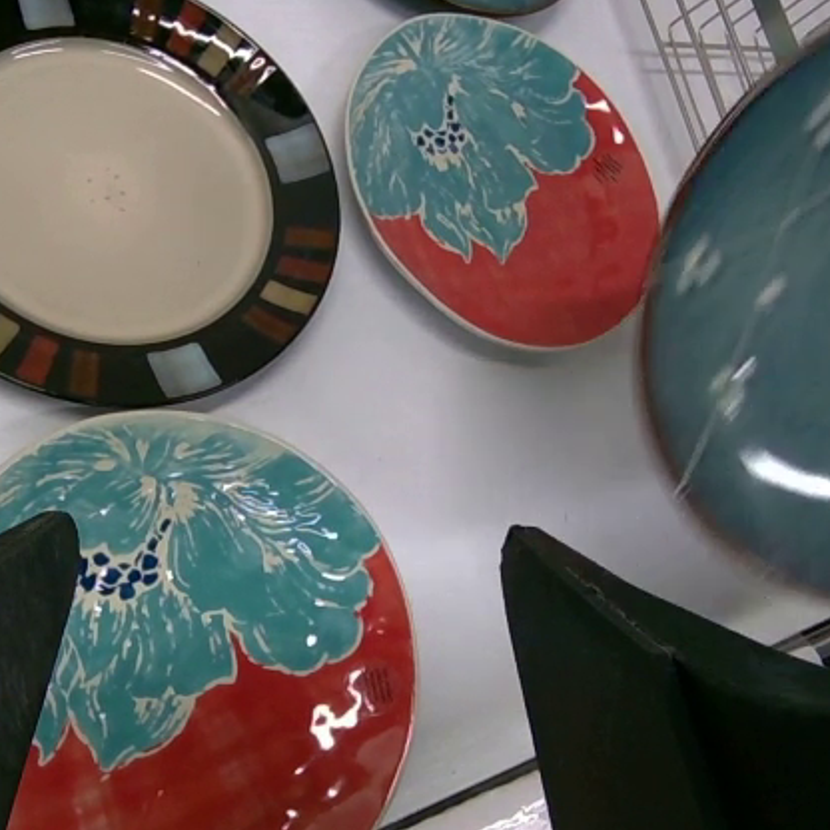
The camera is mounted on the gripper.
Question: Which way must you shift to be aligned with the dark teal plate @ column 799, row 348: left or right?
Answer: Right.

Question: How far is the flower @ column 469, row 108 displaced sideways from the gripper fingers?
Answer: 3.7 inches to the right.

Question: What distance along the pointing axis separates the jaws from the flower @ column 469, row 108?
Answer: Roughly 14.7 inches.

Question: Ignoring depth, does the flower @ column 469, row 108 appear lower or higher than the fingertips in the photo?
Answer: Higher.

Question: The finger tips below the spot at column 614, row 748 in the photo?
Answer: No.

